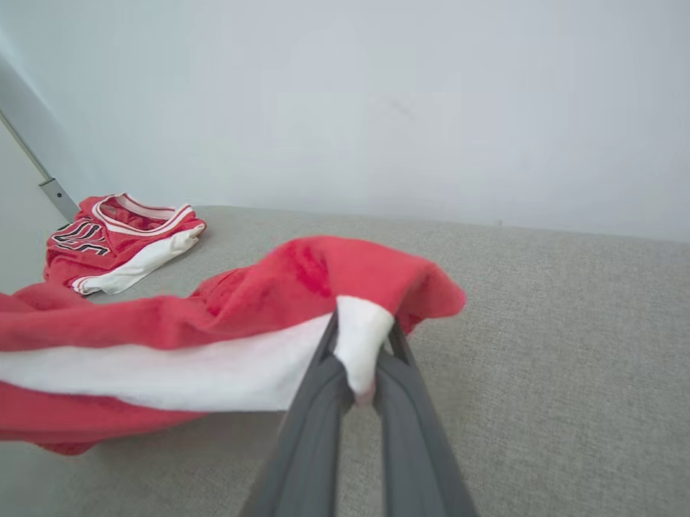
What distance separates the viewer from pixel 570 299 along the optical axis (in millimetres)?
237

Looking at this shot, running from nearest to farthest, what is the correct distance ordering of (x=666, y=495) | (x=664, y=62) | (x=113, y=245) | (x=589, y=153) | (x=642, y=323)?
(x=666, y=495), (x=642, y=323), (x=664, y=62), (x=589, y=153), (x=113, y=245)

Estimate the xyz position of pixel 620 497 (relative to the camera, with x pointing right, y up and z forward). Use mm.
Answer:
(123, -107, 147)

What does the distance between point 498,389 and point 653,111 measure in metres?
0.346

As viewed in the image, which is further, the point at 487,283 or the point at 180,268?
the point at 180,268

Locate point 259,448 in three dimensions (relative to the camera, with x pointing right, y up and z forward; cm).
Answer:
(-5.1, -11.3, 21.3)

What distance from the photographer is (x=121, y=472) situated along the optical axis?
23.3 cm

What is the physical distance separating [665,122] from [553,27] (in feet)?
0.496

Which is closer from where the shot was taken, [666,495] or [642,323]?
[666,495]

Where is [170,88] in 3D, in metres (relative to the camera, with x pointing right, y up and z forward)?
(-0.324, 0.317, 0.672)

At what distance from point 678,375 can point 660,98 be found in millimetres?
297

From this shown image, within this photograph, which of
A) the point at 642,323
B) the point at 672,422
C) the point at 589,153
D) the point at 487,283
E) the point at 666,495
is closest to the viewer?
the point at 666,495

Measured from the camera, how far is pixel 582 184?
0.411 metres

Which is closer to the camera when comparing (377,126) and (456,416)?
(456,416)

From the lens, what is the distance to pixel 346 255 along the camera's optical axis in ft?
0.318

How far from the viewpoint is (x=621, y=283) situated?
0.238 meters

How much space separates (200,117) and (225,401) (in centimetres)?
69.0

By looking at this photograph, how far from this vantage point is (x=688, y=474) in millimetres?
145

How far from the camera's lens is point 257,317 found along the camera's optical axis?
0.109 metres

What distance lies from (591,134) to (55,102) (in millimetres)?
1176

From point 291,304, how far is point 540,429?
155 millimetres

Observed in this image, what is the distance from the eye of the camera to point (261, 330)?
4.45 inches

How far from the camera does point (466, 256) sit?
0.991ft
